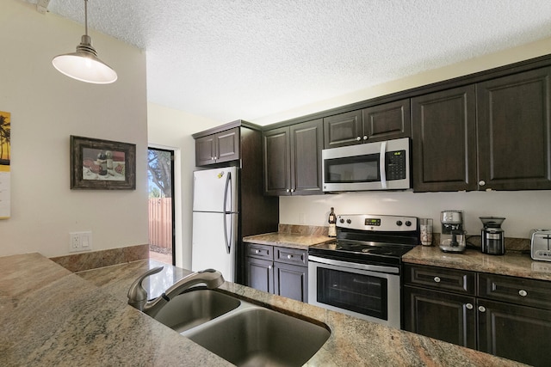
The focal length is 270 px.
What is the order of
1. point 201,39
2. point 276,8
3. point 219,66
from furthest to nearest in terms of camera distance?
point 219,66, point 201,39, point 276,8

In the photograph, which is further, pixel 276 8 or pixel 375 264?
pixel 375 264

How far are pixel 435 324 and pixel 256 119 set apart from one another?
10.2 ft

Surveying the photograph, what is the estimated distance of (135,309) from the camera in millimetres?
792

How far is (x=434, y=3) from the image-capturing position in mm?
1587

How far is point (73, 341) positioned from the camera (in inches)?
23.8

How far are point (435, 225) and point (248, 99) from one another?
2.32m

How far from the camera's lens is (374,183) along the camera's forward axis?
238 centimetres

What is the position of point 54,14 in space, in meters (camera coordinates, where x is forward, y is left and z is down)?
(1.61, 1.34, -1.03)

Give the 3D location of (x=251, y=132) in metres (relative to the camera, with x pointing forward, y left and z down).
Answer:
(3.16, 0.28, -0.60)

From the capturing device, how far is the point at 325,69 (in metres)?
2.38

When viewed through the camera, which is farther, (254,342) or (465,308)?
(465,308)

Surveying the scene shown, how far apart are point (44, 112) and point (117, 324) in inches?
58.6

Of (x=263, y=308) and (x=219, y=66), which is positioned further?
(x=219, y=66)

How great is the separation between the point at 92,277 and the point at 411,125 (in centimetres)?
252

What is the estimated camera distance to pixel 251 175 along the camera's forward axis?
311 cm

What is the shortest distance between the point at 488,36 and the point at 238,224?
2674 mm

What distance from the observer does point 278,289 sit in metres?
2.73

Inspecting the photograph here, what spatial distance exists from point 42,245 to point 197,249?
183 cm

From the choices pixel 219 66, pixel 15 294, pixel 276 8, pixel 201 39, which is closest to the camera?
pixel 15 294

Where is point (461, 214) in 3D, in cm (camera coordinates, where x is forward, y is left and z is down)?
(212, -148, 25)

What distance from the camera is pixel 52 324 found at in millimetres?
685

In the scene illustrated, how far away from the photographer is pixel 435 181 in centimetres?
213
